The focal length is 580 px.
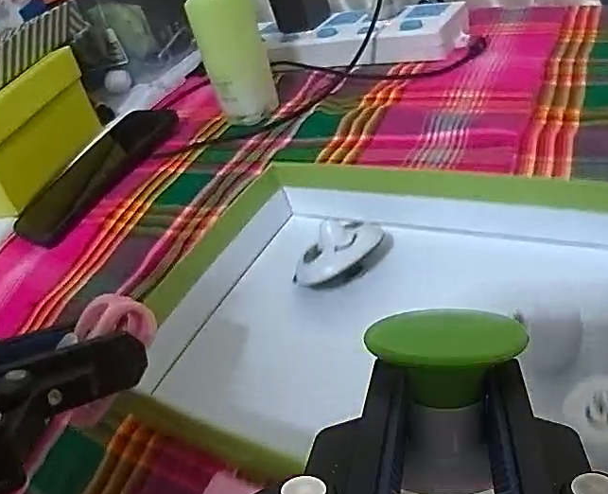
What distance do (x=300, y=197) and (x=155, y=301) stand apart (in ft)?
0.33

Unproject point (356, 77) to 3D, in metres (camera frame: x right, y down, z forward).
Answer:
(0.038, -0.135, 0.450)

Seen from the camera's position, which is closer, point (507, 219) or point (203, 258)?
point (507, 219)

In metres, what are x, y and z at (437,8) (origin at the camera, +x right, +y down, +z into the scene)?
(0.107, -0.204, 0.458)

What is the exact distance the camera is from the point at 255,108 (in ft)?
1.45

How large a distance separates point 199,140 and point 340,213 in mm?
197

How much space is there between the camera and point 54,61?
0.50 metres

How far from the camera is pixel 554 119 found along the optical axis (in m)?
0.32

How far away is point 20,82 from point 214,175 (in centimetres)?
23.4

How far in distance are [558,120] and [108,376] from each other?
0.917 ft

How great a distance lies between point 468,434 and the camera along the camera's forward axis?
0.352 feet

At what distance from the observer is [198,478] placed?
0.21 metres

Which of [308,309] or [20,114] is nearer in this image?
[308,309]

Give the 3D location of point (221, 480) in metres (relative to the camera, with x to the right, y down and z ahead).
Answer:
(-0.031, 0.080, 0.190)

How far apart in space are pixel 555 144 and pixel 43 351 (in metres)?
0.27

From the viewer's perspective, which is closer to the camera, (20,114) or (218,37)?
(218,37)

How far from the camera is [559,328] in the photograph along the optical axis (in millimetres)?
206

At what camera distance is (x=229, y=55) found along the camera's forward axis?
0.41m

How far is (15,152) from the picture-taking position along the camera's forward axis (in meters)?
0.48

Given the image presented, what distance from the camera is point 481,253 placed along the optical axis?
25.2 cm

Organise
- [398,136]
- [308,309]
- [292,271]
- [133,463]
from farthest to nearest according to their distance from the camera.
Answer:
[398,136], [292,271], [308,309], [133,463]

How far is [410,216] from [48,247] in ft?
0.91

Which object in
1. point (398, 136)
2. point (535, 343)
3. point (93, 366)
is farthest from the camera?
point (398, 136)
